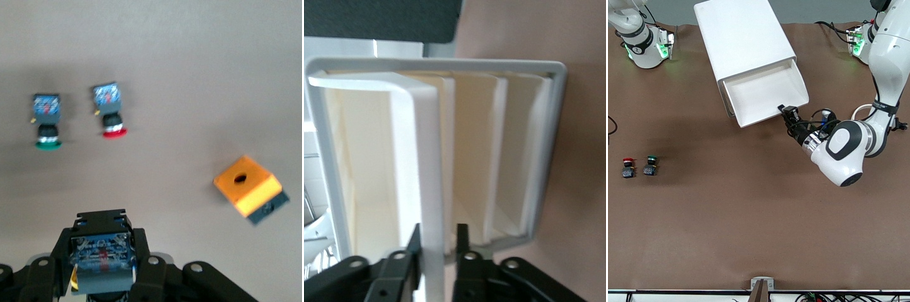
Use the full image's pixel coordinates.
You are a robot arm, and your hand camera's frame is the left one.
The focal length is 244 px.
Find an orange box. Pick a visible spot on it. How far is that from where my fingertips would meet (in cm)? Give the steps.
Where the fingertips would meet: at (103, 240), depth: about 16.4 cm
Orange box: at (248, 186), depth: about 38.0 cm
Forward = object depth - fingertip depth = 38.0 - 16.4 = 21.6 cm
Right of the fingertips: about 21.2 cm
Down from the fingertips: about -0.5 cm
Total distance = sqrt(forward^2 + right^2 + down^2) = sqrt(21.6^2 + 21.2^2 + (-0.5)^2) = 30.3 cm
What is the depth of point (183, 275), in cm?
10.8
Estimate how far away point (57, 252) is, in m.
0.13
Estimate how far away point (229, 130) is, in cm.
40.5
